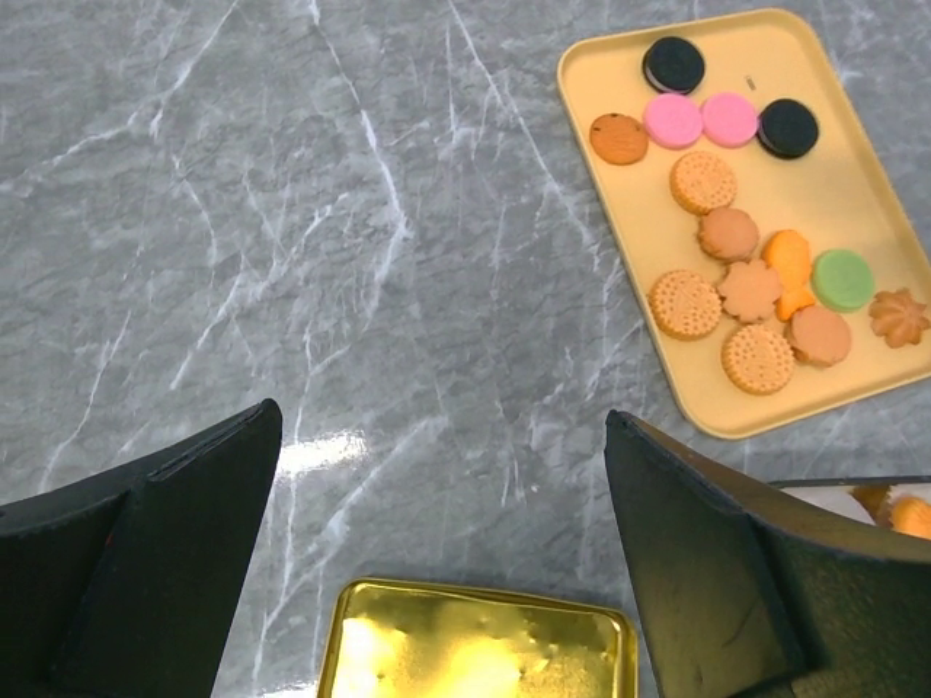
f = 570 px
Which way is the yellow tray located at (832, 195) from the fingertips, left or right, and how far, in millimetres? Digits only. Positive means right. 280
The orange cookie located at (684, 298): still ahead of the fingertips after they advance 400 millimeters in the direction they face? no
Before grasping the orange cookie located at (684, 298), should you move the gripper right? yes
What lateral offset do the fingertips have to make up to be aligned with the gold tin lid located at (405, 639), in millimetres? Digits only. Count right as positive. -27
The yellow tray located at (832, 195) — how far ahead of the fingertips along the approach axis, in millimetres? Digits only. 284
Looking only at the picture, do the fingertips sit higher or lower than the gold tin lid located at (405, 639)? higher
